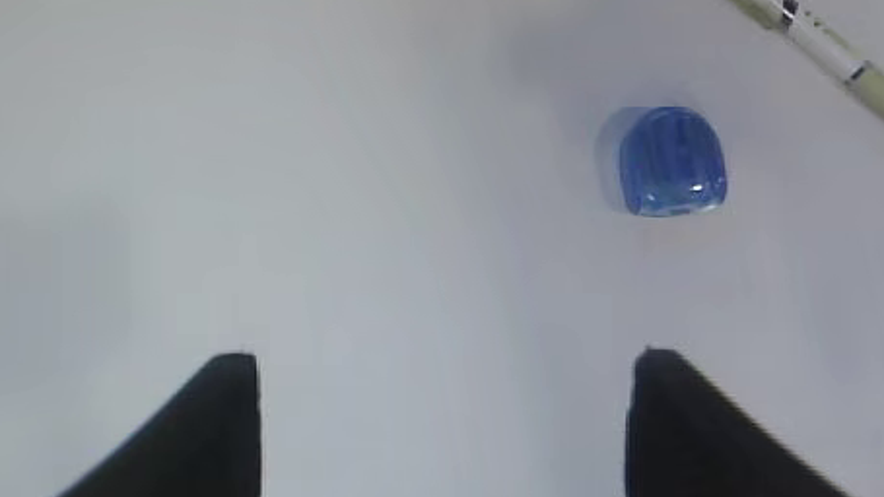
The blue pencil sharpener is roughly 4 cm across.
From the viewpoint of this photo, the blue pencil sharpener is 35 cm away.
